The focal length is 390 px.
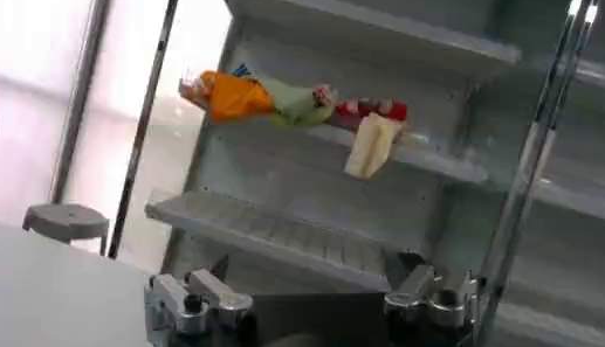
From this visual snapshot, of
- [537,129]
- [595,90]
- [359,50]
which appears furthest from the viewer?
[359,50]

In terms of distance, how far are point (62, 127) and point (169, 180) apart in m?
0.757

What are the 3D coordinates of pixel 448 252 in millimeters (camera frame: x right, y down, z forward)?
(519, 282, 1374)

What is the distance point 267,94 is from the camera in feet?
3.464

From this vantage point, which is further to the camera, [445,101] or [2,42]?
[2,42]

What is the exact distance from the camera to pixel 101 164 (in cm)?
177.5

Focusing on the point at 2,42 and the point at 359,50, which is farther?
the point at 2,42

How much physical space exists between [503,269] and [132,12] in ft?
5.746

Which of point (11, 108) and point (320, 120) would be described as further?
point (11, 108)

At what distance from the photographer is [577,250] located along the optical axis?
1.354 metres

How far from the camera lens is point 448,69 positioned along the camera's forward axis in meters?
1.280

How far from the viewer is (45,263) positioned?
501 millimetres

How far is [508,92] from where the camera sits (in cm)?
114.4

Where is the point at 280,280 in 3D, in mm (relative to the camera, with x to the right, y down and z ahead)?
(-84, 403, 1446)

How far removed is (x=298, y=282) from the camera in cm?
143.9

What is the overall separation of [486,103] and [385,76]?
1.160 ft

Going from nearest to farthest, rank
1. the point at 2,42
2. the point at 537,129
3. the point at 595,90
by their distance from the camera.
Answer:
the point at 537,129 < the point at 595,90 < the point at 2,42

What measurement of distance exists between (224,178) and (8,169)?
1185mm

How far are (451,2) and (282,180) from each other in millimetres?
873

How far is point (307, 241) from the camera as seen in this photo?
1217 mm

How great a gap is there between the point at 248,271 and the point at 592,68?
4.070ft

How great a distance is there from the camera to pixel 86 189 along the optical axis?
1791mm

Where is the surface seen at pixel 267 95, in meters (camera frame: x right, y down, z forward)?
(-0.096, -0.212, 1.055)
